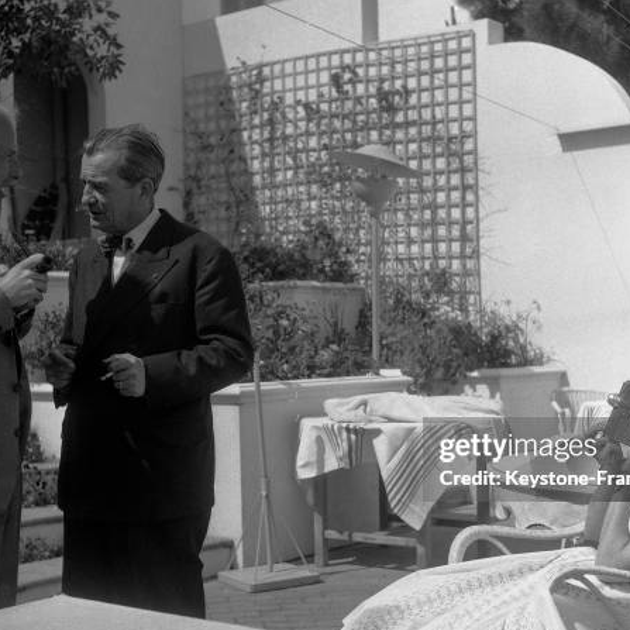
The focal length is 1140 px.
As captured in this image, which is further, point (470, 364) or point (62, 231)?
point (62, 231)

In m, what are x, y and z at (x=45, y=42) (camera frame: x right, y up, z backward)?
(-1.91, 1.93, -8.16)

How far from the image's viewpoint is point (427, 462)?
4852 mm

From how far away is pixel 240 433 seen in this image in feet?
16.4

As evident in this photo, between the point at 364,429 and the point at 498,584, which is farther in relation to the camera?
the point at 364,429

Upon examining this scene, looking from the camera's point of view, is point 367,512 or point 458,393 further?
point 458,393

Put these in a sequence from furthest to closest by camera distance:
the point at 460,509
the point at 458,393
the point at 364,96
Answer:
the point at 364,96 → the point at 458,393 → the point at 460,509

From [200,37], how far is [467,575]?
9061 mm

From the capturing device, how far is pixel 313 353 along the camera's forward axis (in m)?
7.30

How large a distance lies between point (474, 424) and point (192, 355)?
9.06ft

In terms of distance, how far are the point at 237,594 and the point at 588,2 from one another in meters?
8.67

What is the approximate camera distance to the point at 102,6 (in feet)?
31.1

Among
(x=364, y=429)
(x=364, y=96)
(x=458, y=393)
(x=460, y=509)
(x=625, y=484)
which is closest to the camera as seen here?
(x=625, y=484)

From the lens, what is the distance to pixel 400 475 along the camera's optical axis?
484 centimetres

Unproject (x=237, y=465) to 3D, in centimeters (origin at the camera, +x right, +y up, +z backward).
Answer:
(-34, -66, -501)

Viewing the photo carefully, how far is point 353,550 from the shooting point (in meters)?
5.57

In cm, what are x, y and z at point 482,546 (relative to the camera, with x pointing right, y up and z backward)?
(65, -89, -440)

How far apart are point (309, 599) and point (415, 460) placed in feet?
2.43

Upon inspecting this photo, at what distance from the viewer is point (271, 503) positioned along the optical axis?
513 centimetres

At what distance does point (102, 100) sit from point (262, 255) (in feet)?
6.87

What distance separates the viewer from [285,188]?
10.3 metres

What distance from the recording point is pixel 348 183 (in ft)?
32.3

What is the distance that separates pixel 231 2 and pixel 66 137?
94.2 inches
